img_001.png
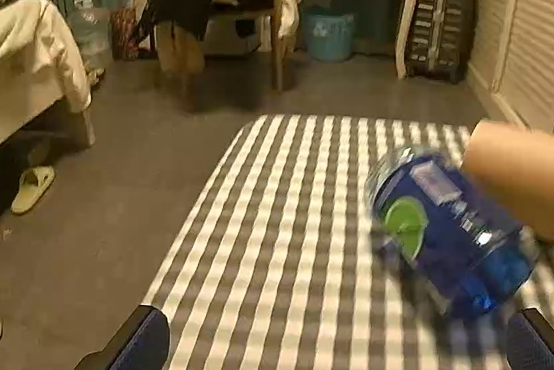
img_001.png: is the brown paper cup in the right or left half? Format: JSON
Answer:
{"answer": "right"}
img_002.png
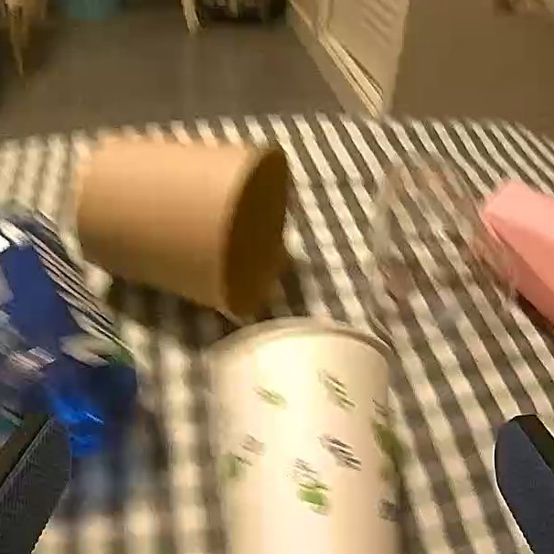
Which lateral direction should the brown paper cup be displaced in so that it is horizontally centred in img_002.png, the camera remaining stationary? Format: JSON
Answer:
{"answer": "right"}
